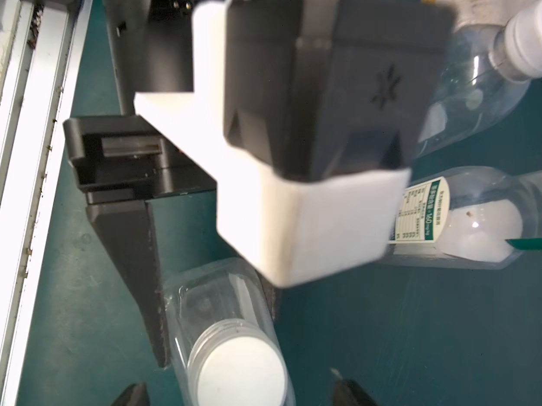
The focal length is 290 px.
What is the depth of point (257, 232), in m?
0.06
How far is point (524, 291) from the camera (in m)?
0.36
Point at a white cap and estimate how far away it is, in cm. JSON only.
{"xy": [242, 375], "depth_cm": 11.3}
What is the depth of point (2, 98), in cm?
26.4
